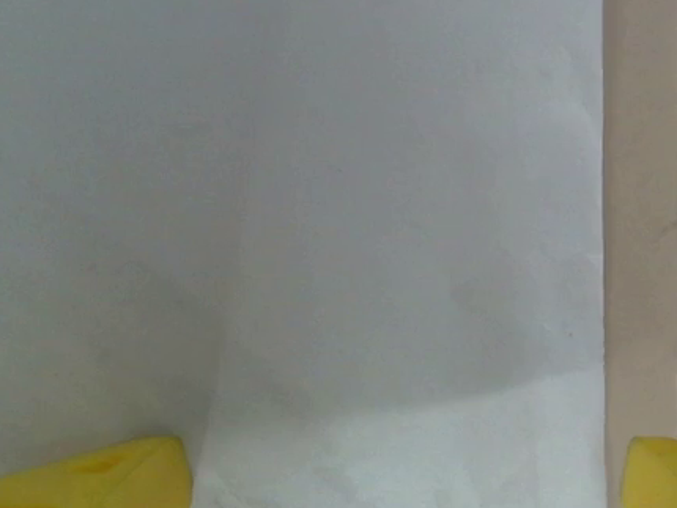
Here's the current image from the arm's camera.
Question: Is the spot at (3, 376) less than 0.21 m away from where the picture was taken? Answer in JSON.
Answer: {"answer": true}

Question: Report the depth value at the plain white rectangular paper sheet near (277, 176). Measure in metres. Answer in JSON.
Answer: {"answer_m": 0.089}

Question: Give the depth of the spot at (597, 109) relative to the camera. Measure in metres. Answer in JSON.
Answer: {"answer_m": 0.095}

